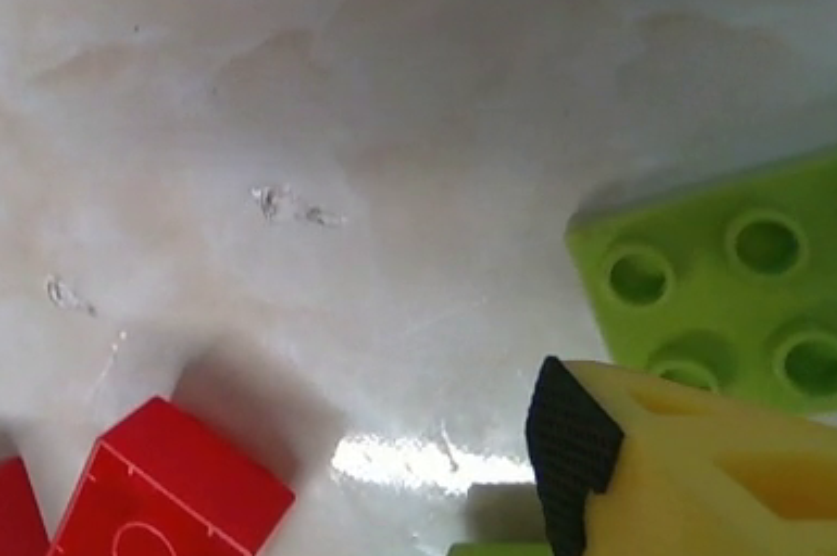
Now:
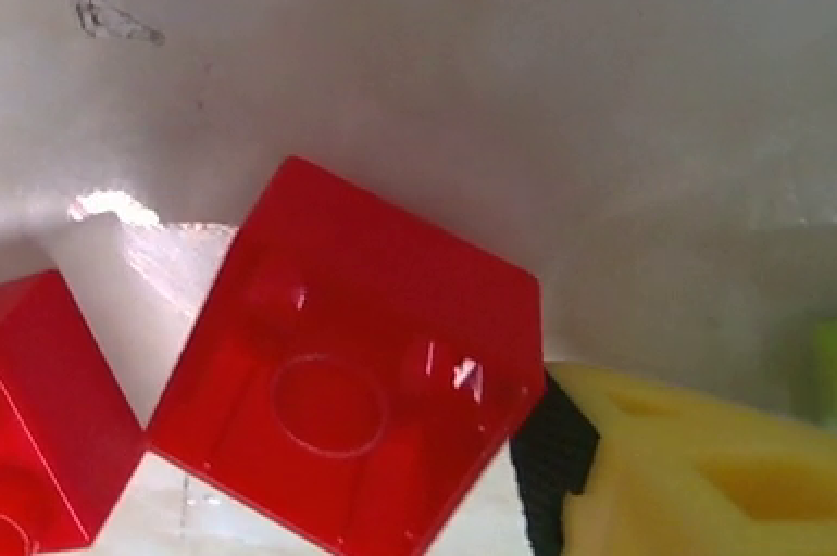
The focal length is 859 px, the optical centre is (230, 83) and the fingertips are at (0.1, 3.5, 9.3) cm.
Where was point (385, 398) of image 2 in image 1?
out of view
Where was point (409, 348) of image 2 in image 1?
[194, 528]
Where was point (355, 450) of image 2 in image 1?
out of view
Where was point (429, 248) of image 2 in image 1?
[228, 467]
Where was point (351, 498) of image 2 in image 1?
out of view
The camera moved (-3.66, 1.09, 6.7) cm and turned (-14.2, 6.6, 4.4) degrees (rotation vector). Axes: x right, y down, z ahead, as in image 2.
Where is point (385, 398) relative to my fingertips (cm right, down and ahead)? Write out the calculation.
In image 1: out of view, so can't triangulate
Depth by eye ≈ 8.6 cm
Right of the camera = (x − centre x) × depth ÷ focal length = (385 − 230) × 8.6 ÷ 859 = 1.6 cm
Down from the camera = (y − centre y) × depth ÷ focal length = (398 − 83) × 8.6 ÷ 859 = 3.2 cm
Offset = (right, down, depth) − fingertips = (1.6, 3.2, 8.6) − (0.1, 3.5, 9.3) = (1.5, -0.3, -0.7) cm
Would closing now pinch that exact spot? yes
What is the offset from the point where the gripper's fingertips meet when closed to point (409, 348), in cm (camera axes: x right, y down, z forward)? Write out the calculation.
In image 1: (194, 528)
Lens distortion: small
With the camera's turn undone = (194, 528) rotated by (14.2, -6.6, -4.4) degrees = (125, 292)
Parallax in x = 125 − 409 = -284 px
Pixels from centre = 125 − 230 = -105 px
Depth = (focal length × move right − pixels from centre × move ahead) ÷ parallax = (859 × (-3.66) − (-105) × 6.7) ÷ (-284) = (-3143.94 − (-703.5)) ÷ (-284) = -2440.44 ÷ (-284) = 8.6 cm
Right of the camera = (x − centre x) × depth ÷ focal length = (409 − 230) × 8.6 ÷ 859 = 1.8 cm
Down from the camera = (y − centre y) × depth ÷ focal length = (348 − 83) × 8.6 ÷ 859 = 2.7 cm
Offset = (right, down, depth) − fingertips = (1.8, 2.7, 8.6) − (0.1, 3.5, 9.3) = (1.7, -0.8, -0.7) cm
Would closing now pinch that exact spot? maybe
